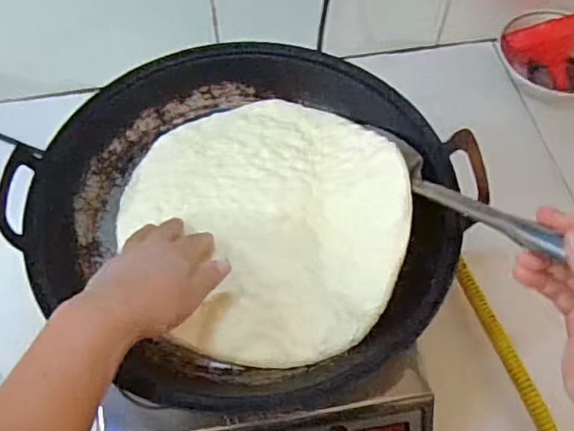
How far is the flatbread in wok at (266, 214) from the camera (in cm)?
53.0
